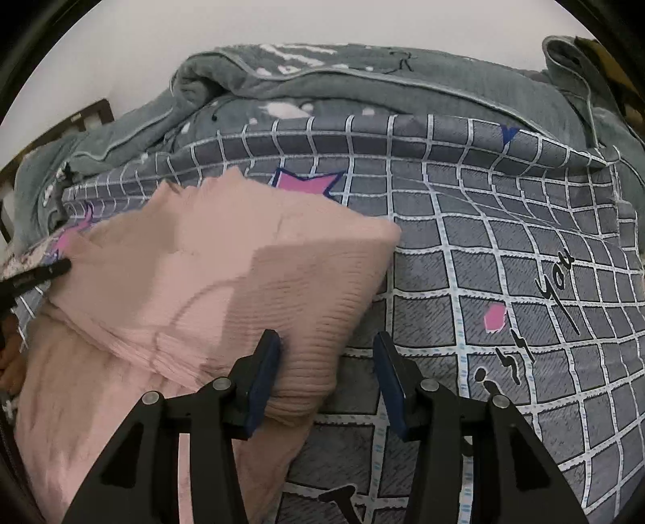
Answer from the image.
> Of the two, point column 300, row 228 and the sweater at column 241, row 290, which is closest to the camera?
The sweater at column 241, row 290.
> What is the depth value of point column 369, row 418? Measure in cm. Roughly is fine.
10 cm.
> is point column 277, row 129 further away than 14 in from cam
No.
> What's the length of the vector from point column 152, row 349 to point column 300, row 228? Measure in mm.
134 mm.
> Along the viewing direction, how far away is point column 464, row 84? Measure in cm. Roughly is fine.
20 cm.
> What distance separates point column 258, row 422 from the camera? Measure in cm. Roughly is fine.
7 cm.
